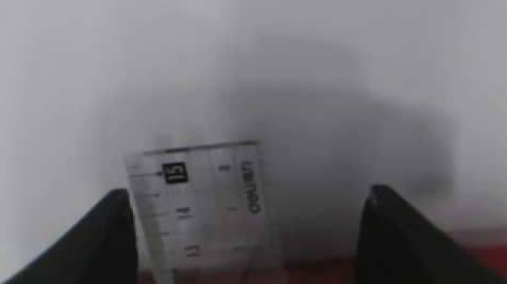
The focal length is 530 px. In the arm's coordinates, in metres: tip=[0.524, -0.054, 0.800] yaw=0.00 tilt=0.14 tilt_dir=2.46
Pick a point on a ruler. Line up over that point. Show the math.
Ruler: at (205, 214)
Spot straight below the gripper: (244, 202)
Gap right in the image ≈ -0.007 m
Gap up in the image ≈ 0.001 m
Image right, in the arm's axes = (cos(yaw), sin(yaw)) = (cos(0.00), sin(0.00)) = (1.000, 0.000)
Image up, in the arm's axes = (-sin(yaw), cos(yaw)) = (0.000, 1.000)
Move = gap right × image right + gap up × image up = -0.007 × (1.000, 0.000) + 0.001 × (0.000, 1.000) = (-0.007, 0.001) m
Goal = tip + move = (0.524, -0.054) + (-0.007, 0.001) = (0.517, -0.053) m
Length of the move = √((-0.007)² + 0.001²) = 0.007 m
Lined up to begin with (within 0.02 m)? 0.007 < 0.02, so yes
